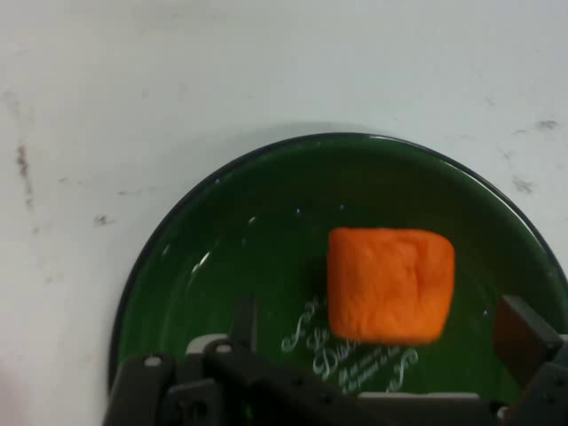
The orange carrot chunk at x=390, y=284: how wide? roughly 5.9 centimeters
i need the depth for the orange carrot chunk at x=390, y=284 The orange carrot chunk at x=390, y=284 sits about 24.4 centimeters away.
